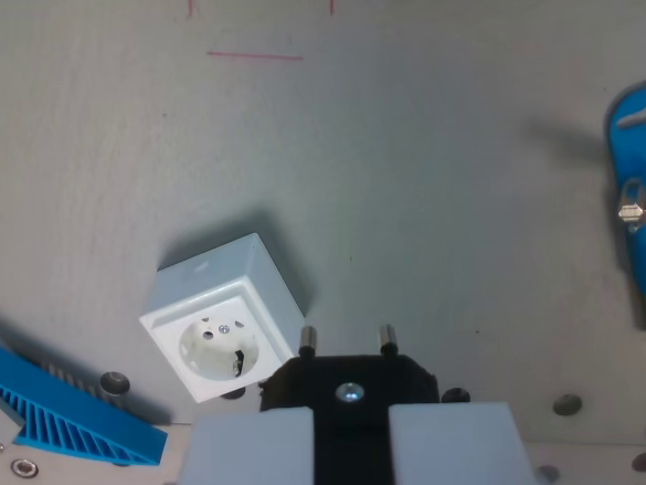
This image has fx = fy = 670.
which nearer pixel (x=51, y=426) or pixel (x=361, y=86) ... Pixel (x=361, y=86)
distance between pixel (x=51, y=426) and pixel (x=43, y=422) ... 0.005 m
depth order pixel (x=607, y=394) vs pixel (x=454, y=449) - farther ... Pixel (x=607, y=394)
